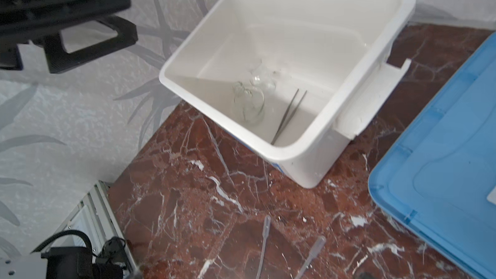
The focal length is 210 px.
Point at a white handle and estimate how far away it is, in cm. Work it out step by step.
Position in the image: (361, 108)
Opposite edges: (342, 134), (392, 66)
Apparent size = sqrt((392 - 342)**2 + (134 - 66)**2) = 84 px
True size ~ 9.5 cm
Depth = focal length * true size / apparent size = 210 * 9.5 / 84 = 23.8 cm
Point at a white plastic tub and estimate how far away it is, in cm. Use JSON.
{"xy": [319, 31], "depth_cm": 34.5}
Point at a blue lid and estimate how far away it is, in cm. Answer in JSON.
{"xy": [460, 180], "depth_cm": 27.6}
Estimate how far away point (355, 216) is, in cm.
31.6
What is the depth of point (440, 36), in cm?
37.3
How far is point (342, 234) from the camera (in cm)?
31.4
